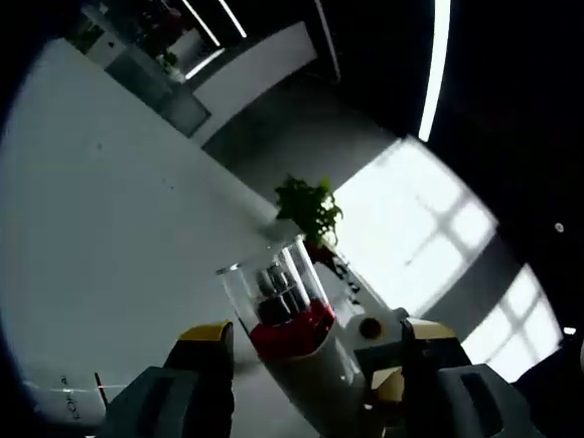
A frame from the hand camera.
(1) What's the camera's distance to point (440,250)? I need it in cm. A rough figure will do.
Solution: Roughly 194 cm
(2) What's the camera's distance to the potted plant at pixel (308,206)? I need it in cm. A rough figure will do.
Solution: Roughly 94 cm
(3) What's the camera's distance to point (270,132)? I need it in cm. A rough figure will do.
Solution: Roughly 280 cm
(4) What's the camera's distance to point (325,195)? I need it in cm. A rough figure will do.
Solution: Roughly 101 cm
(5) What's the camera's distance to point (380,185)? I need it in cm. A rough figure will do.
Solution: Roughly 229 cm
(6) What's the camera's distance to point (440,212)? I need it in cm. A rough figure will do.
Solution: Roughly 204 cm
